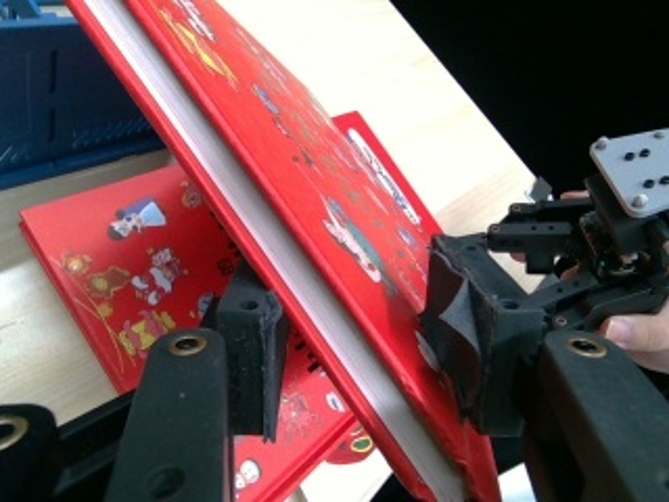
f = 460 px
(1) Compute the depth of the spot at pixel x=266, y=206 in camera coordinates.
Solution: Approximately 89mm.
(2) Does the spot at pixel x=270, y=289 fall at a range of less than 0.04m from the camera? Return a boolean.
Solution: False
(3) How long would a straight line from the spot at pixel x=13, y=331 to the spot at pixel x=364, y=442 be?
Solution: ~185mm
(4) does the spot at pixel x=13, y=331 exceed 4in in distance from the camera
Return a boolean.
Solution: True
